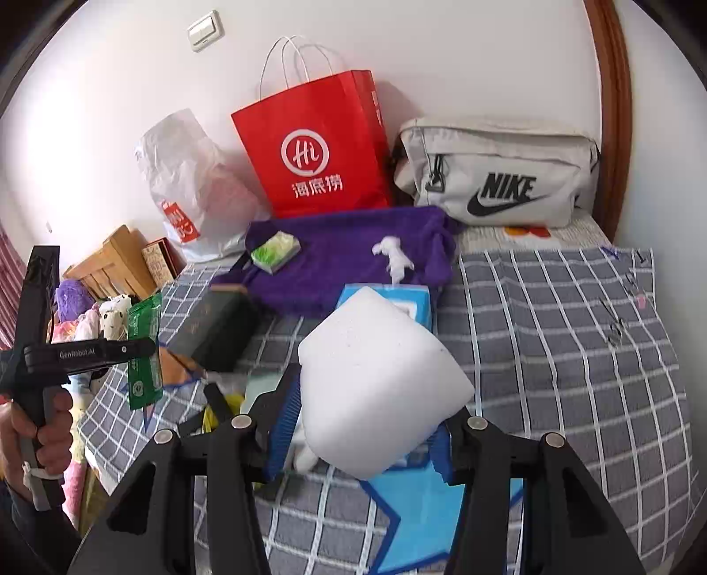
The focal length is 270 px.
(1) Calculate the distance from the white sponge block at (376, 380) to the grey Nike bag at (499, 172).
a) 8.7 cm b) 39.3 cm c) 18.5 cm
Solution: b)
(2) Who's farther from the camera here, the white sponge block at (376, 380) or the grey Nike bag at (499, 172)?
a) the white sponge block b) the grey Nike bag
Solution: b)
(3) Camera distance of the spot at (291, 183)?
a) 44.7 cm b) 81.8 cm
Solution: a)
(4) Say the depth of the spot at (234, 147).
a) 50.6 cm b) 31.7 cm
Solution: a)
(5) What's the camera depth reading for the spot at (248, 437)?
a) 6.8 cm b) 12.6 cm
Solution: a)
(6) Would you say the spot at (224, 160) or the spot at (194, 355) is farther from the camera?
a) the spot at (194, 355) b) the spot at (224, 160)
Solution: b)
